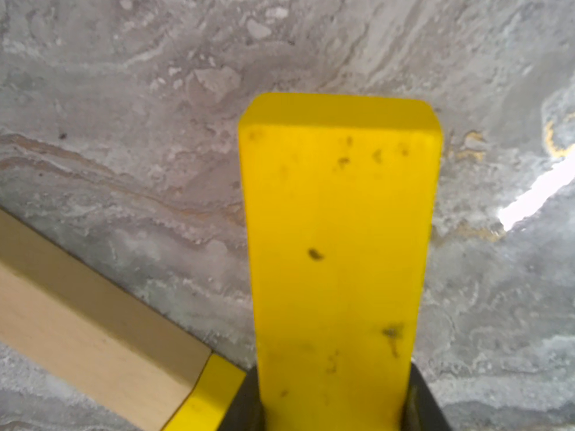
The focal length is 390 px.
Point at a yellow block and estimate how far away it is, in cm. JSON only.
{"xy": [338, 157], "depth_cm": 5.6}
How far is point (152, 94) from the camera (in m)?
0.098
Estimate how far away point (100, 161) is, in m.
0.108
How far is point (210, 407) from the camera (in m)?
0.115
